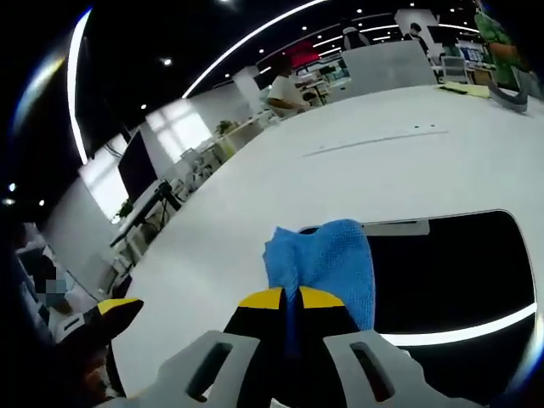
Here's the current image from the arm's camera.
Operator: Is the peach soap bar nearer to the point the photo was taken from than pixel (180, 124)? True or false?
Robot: Can't see any peach soap bar.
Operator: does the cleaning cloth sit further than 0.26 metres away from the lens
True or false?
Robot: False.
